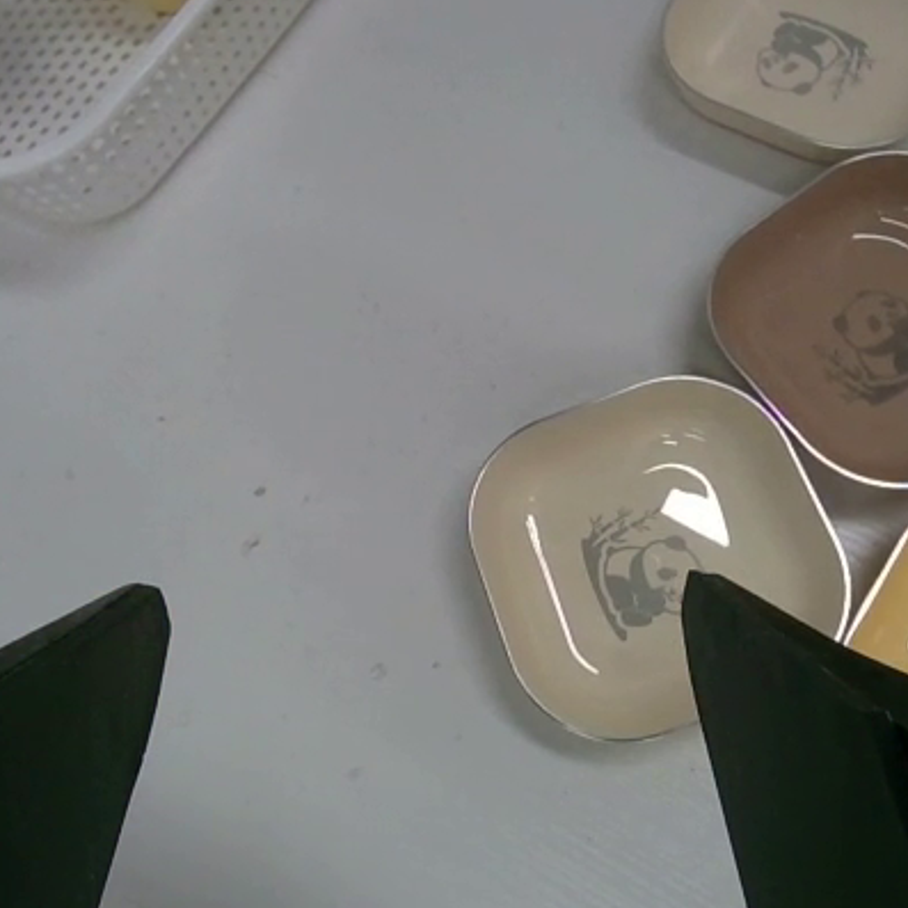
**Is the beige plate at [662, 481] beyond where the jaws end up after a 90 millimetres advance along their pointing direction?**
Yes

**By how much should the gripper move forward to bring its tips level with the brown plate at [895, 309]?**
25.3 centimetres

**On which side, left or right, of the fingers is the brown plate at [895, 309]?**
Right

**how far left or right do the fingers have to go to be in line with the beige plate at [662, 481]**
Right: 10.2 centimetres

